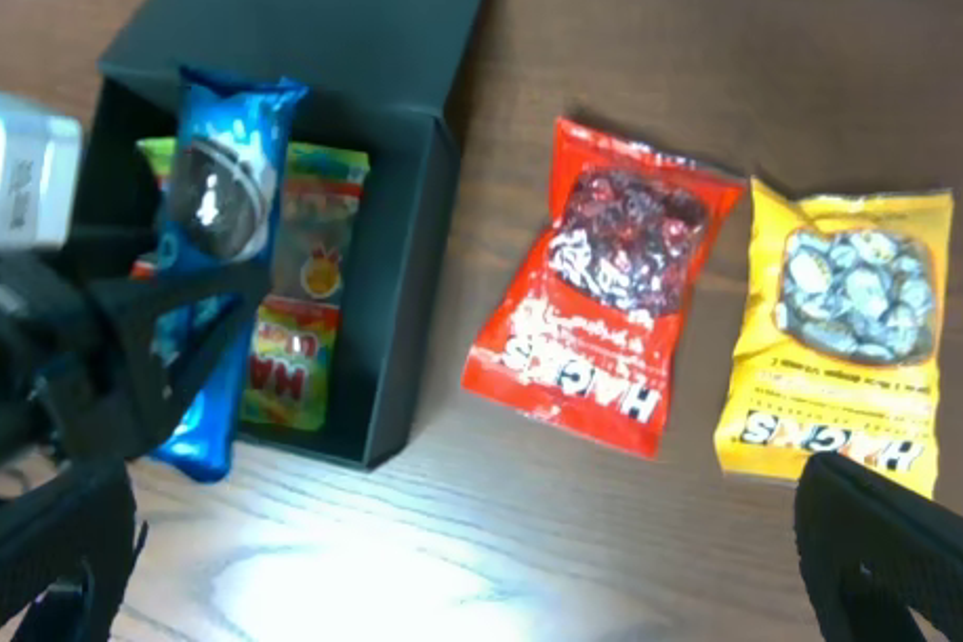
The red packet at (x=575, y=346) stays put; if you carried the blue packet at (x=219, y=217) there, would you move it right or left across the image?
Right
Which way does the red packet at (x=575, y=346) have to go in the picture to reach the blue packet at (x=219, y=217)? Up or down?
Up
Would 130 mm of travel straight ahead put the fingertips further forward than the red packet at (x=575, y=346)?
No
